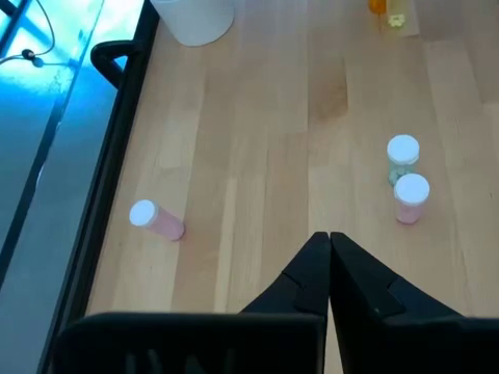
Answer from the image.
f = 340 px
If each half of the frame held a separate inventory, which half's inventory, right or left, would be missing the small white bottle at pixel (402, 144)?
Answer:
Left
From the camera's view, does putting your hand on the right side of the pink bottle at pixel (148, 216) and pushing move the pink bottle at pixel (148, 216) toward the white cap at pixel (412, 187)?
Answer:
No
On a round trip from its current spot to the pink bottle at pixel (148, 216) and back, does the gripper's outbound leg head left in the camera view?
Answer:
Yes
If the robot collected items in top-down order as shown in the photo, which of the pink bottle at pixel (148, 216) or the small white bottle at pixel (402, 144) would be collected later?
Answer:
The pink bottle
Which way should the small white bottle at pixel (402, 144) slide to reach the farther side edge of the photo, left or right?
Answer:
Left
